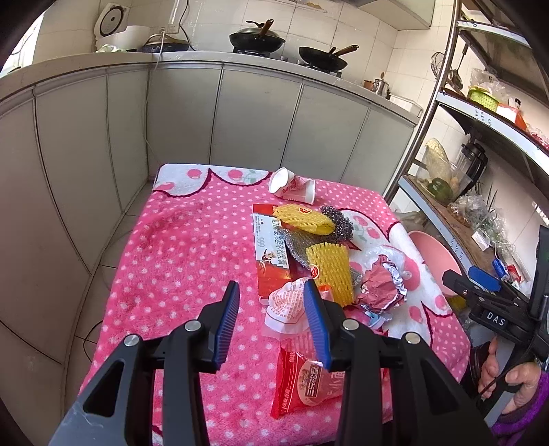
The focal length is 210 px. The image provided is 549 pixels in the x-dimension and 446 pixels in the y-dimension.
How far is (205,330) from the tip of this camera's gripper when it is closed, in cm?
6.1

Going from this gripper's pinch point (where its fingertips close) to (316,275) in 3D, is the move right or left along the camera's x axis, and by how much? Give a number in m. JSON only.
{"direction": "right", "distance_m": 0.048}

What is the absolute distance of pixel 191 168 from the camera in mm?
388

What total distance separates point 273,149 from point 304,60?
2.117ft

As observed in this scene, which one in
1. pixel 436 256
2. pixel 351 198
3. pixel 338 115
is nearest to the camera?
pixel 351 198

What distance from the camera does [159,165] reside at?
1.05m

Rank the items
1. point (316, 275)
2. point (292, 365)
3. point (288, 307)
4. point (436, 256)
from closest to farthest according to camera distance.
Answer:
1. point (292, 365)
2. point (288, 307)
3. point (316, 275)
4. point (436, 256)

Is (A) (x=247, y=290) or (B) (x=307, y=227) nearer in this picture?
(A) (x=247, y=290)

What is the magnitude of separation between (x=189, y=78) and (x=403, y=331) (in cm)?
117.3

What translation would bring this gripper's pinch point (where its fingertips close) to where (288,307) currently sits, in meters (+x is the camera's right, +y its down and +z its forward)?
(0.014, 0.032, 0.052)

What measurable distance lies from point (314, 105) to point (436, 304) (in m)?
1.02

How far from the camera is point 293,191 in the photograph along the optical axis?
39.1cm

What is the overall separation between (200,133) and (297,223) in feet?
3.11

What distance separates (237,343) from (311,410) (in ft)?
0.33

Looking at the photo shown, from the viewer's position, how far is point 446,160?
21.93 inches

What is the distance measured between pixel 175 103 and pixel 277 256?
1.01 m

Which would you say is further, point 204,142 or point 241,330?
point 204,142

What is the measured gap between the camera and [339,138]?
106.1 centimetres

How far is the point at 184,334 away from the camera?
0.07 metres

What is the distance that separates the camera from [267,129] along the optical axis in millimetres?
1004

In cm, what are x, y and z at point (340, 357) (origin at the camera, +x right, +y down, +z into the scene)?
(2.4, 4.4, 6.3)

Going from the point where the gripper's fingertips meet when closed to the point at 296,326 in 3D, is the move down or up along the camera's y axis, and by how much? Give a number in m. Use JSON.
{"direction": "down", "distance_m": 0.052}

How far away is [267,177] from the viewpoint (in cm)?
42.6

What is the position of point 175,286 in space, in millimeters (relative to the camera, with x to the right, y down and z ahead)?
(-110, 61, 217)

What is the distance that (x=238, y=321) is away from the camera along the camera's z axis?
0.21 m

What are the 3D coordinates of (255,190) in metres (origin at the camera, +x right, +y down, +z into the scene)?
(-0.033, -0.082, 0.394)

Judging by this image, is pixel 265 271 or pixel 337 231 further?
pixel 337 231
